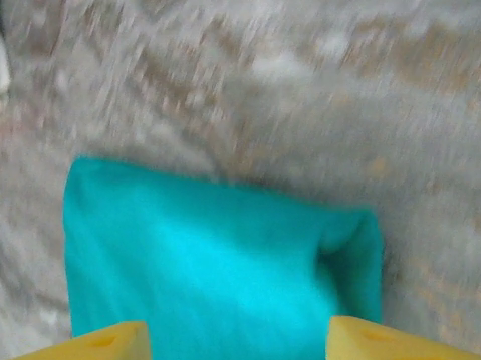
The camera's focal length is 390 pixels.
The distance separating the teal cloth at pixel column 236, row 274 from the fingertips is 95mm.
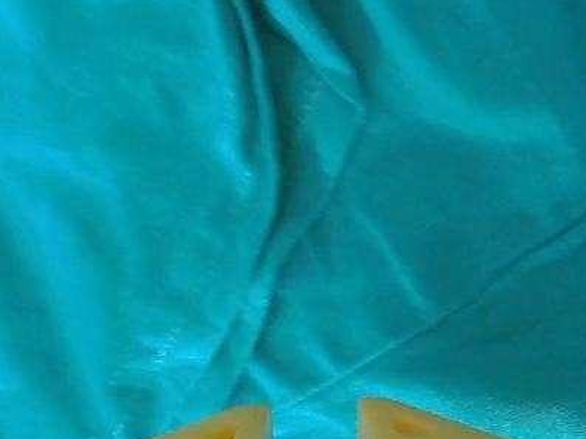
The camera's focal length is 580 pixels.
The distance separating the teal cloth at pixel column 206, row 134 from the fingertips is 60mm.
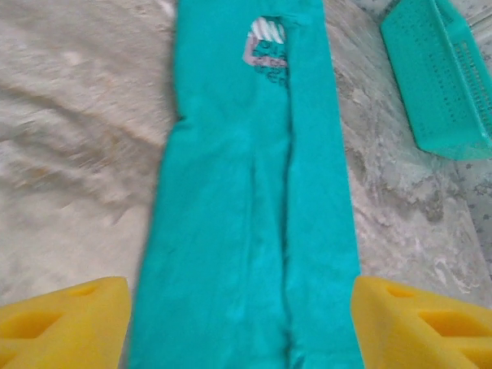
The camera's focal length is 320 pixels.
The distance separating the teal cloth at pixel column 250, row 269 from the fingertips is 158mm.
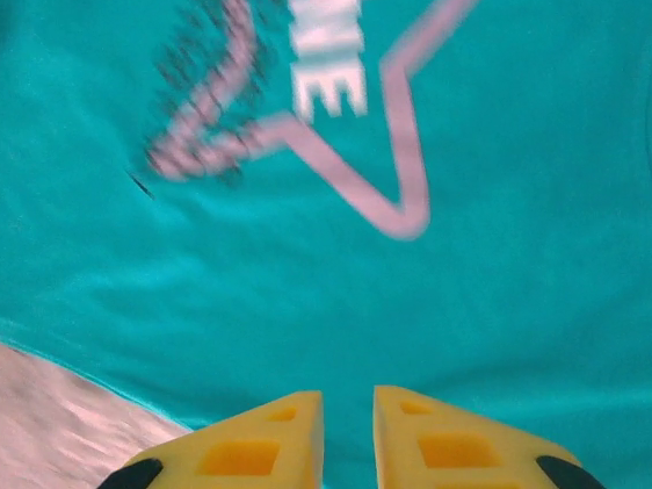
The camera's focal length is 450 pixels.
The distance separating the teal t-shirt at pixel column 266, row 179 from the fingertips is 140mm.
